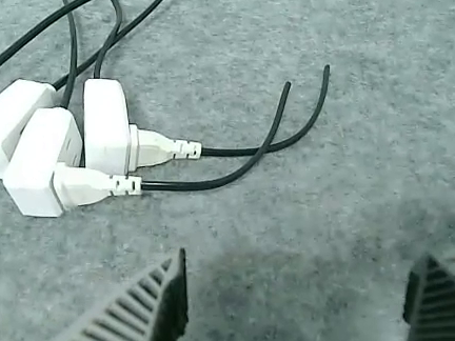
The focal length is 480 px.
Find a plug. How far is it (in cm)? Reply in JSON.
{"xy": [50, 142], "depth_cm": 18.5}
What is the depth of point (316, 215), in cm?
19.6
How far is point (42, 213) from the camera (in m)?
0.185
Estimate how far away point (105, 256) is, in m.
0.180
